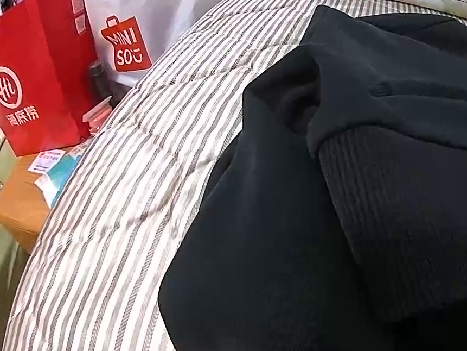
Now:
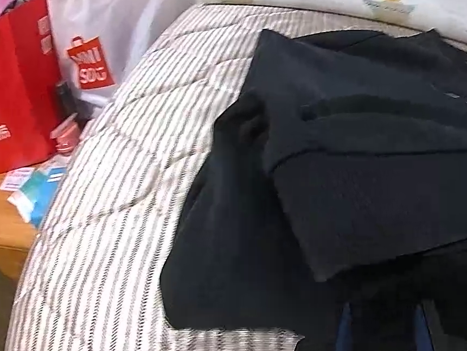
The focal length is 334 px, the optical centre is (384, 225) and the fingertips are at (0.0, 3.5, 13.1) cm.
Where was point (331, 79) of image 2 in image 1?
[394, 62]
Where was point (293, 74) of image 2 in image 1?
[351, 52]
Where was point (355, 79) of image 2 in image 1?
[422, 65]
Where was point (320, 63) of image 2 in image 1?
[383, 45]
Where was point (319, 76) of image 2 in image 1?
[381, 58]
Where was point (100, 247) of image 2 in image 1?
[101, 270]
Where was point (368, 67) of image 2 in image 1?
[437, 54]
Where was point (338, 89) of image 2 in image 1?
[403, 73]
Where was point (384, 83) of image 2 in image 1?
[455, 73]
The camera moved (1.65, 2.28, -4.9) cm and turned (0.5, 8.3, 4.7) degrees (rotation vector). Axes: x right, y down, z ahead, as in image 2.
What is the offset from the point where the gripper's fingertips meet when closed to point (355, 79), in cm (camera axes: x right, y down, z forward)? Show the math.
Same point in image 1: (422, 65)
Lens distortion: too large to triangulate
Depth ≈ 28.4 cm
Right of the camera ≈ -2.6 cm
Down from the camera ≈ -13.4 cm
Offset = (right, down, depth) − fingertips = (-2.6, -13.4, 28.4) − (0.0, 3.5, 13.1) = (-2.6, -16.9, 15.3) cm
Would closing now pinch that exact spot? no
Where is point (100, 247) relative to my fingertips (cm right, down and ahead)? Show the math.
Same point in image 1: (101, 270)
Lens distortion: significant, but it mostly cancels in the depth
Corrected for the turn = (101, 270) rotated by (-0.5, -8.3, -4.7) degrees = (11, 309)
Disparity in x = 11 − 100 = -89 px
Pixels from centre = 11 − 384 = -373 px
Depth = (focal length × move right − pixels from centre × move ahead) / disparity = (334 × 1.65 − (-373) × (-4.9)) / (-89) = (551.1 − 1827.7) / (-89) = -1276.6 / (-89) = 14.3 cm
Right of the camera ≈ -16.7 cm
Down from the camera ≈ 1.3 cm
Offset = (right, down, depth) − fingertips = (-16.7, 1.3, 14.3) − (0.0, 3.5, 13.1) = (-16.7, -2.2, 1.2) cm
Would closing now pinch that exact spot? no
